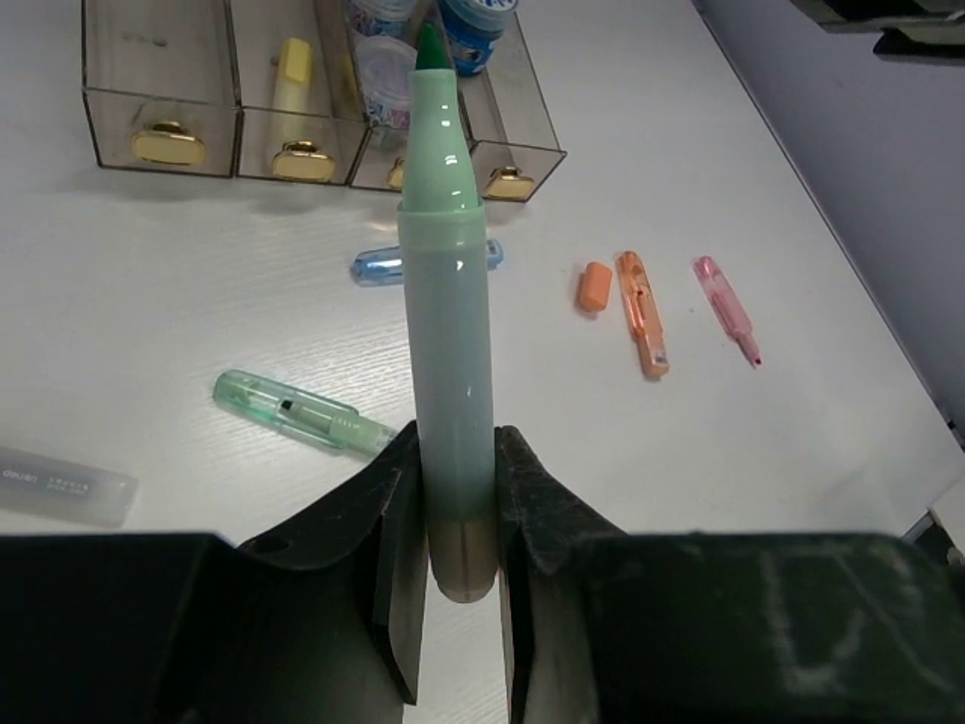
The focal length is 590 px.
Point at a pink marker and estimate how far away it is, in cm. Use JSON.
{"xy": [718, 290], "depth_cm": 56.7}
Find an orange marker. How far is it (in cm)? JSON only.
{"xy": [635, 285], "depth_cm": 51.8}
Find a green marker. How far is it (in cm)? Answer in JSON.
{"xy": [441, 210], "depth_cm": 8.9}
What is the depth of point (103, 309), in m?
0.33
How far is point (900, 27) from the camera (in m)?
0.12
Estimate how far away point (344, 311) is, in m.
0.40
